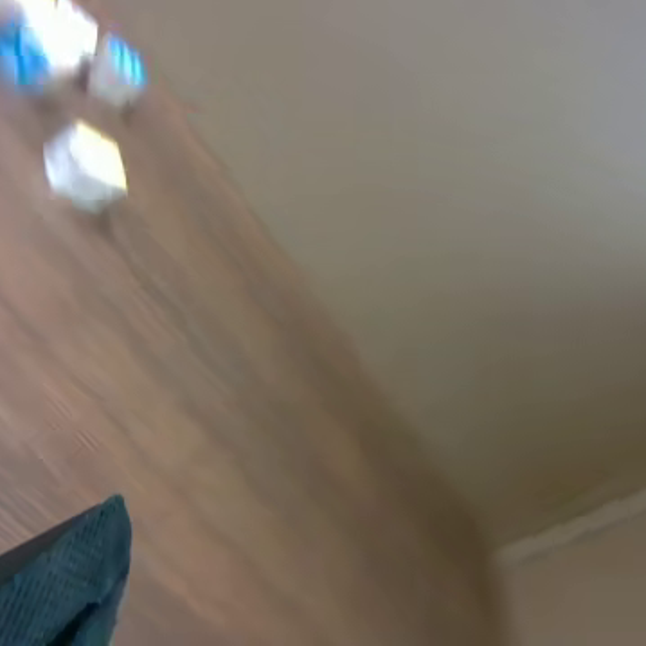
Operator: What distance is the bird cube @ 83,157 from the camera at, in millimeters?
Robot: Approx. 339 mm.
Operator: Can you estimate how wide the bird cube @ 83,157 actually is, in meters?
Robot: Approx. 0.046 m.
